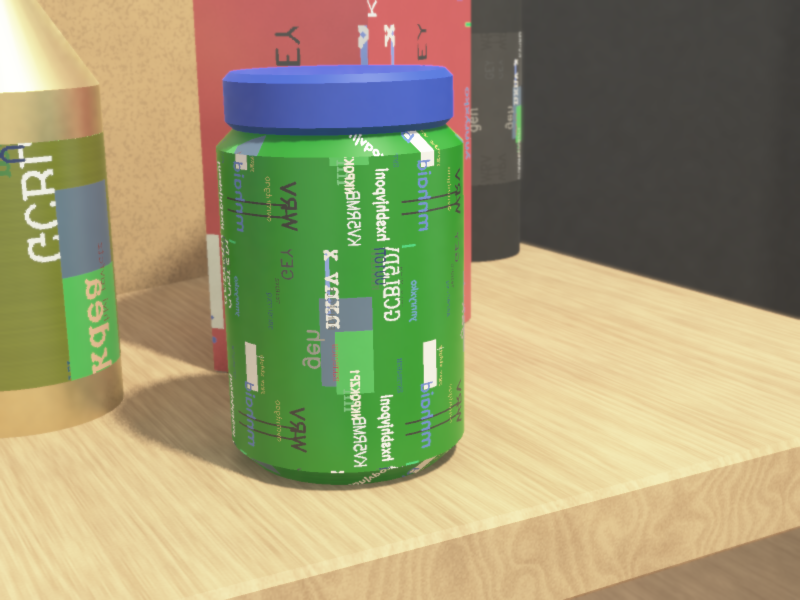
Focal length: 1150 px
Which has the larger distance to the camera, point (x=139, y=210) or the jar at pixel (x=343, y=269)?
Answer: point (x=139, y=210)
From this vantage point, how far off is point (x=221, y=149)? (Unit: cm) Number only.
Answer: 30.3
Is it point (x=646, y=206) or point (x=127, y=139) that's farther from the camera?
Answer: point (x=646, y=206)
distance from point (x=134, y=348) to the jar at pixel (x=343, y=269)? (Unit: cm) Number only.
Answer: 18.0
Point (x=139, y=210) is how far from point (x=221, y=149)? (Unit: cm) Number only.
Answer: 24.4
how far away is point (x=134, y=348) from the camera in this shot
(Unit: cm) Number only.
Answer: 44.5
